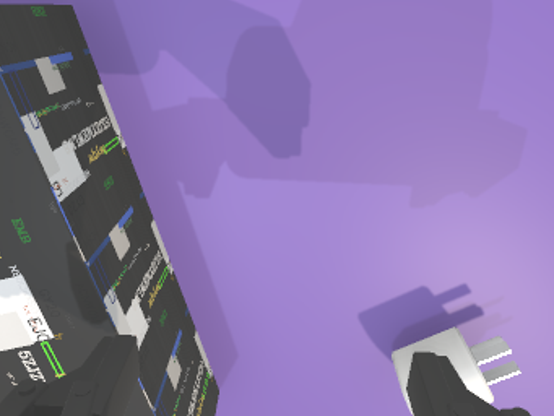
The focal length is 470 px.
[INFO] line length the plug located at (x=460, y=359) to pixel (x=502, y=4): 0.150 m.
[INFO] the plug located at (x=460, y=359) observed depth: 0.212 m.
[INFO] closer to viewer the box located at (x=17, y=239) vs pixel (x=369, y=306): The box located at (x=17, y=239).
[INFO] distance from camera to pixel (x=130, y=82): 0.190 m.
